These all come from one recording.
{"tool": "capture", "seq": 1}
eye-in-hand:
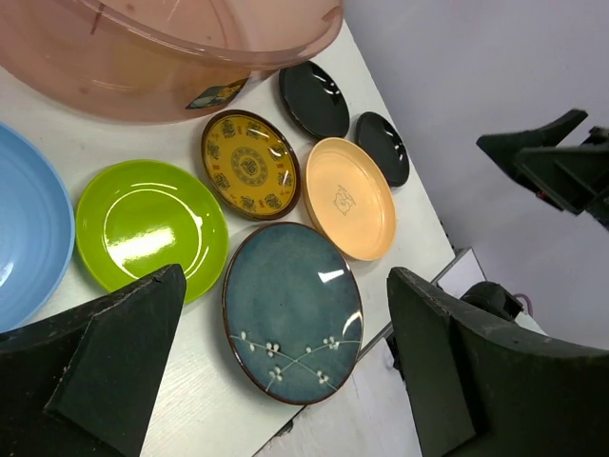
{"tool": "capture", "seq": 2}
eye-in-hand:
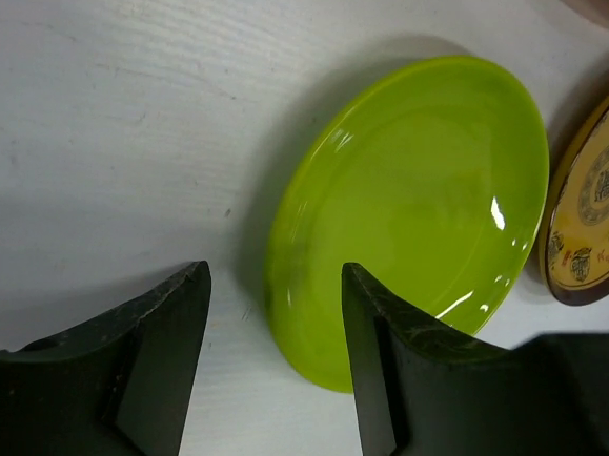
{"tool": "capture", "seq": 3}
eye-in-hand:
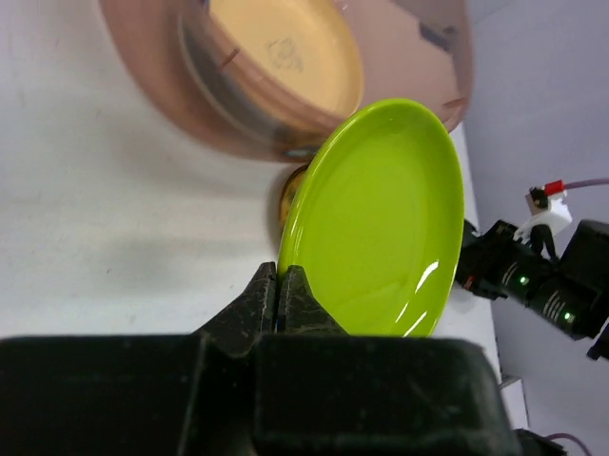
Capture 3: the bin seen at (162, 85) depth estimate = 36.1 cm
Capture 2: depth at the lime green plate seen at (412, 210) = 18.5 cm
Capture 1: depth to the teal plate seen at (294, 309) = 46.0 cm
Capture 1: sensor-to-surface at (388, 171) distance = 68.9 cm
